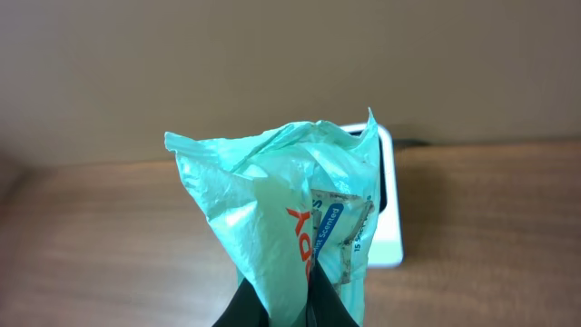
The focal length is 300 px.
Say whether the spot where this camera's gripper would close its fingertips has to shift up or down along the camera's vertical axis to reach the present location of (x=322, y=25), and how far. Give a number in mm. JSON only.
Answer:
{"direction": "up", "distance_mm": 161}

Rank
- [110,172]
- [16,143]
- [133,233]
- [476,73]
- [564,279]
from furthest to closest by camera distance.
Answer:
[16,143] → [110,172] → [133,233] → [476,73] → [564,279]

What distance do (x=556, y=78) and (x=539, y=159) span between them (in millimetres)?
80

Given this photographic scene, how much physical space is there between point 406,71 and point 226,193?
0.896 ft

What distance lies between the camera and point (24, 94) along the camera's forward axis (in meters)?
0.476

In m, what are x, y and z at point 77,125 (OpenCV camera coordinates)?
(-0.371, -0.065, 0.516)

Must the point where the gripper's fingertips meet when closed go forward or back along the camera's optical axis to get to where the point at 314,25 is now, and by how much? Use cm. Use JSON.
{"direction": "forward", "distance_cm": 17.9}

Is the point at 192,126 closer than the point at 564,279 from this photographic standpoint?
No

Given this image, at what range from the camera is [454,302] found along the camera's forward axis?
24.9 centimetres

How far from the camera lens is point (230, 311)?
0.198 ft

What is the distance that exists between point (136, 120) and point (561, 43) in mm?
515

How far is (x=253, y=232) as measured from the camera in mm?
70

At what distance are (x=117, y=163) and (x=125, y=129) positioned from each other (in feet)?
0.416

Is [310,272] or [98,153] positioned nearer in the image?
[310,272]

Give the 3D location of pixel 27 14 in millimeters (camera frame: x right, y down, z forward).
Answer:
(-300, -171, 337)

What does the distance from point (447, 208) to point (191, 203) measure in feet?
1.105

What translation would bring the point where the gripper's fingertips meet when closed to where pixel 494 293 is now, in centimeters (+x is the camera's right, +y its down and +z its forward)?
(17.2, 7.4, 14.8)

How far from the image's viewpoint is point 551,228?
0.255 meters

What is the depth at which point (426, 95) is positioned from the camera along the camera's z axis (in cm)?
31.0

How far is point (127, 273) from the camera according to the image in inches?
15.82

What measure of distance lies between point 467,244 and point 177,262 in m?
0.336

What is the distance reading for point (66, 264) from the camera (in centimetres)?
45.9

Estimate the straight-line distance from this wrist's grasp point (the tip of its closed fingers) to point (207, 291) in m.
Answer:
0.288

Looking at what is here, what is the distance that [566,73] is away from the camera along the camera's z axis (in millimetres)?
256

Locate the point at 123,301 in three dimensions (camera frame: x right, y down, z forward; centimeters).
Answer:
(-21.2, 17.9, 37.7)

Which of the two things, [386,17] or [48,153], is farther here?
[48,153]

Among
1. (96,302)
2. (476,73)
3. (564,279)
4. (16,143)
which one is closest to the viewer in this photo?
(564,279)
